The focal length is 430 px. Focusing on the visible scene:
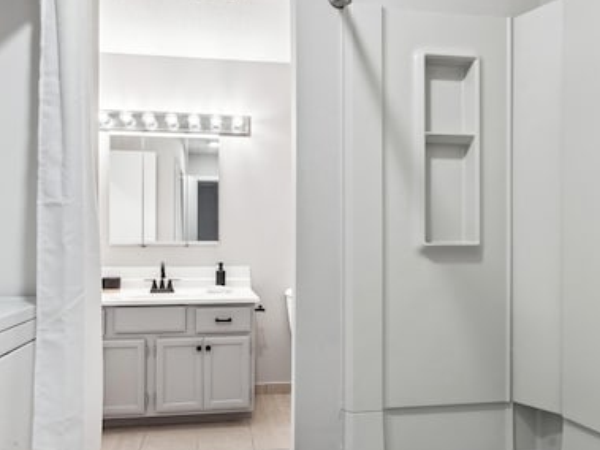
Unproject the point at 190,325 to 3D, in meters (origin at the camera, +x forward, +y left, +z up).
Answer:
(2.68, 0.71, -0.65)

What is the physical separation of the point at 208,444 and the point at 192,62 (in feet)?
8.88

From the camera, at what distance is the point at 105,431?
259cm

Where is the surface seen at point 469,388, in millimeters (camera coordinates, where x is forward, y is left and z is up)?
(1479, -580, -571)

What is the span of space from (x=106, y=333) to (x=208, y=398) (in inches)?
30.0

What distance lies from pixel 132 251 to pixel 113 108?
1.08 m

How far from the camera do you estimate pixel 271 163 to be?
134 inches

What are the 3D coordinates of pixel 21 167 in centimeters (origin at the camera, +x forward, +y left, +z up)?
(135, 91, 18)

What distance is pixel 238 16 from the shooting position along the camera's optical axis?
275 cm

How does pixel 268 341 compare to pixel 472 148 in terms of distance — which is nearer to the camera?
pixel 472 148

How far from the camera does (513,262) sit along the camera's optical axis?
1527 millimetres

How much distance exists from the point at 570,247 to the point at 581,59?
57cm

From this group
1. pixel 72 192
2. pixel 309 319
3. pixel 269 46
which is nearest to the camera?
pixel 72 192

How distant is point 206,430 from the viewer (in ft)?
8.73

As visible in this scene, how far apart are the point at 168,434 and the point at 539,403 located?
2.12 metres

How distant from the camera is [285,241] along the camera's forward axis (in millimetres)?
3372

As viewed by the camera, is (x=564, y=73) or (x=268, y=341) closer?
(x=564, y=73)

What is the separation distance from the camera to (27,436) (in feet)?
3.56

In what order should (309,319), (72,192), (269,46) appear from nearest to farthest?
1. (72,192)
2. (309,319)
3. (269,46)

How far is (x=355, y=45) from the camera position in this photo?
4.79 ft

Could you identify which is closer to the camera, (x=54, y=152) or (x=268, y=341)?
(x=54, y=152)

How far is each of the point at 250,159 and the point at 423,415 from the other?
2.39m

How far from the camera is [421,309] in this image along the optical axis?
1.46 metres
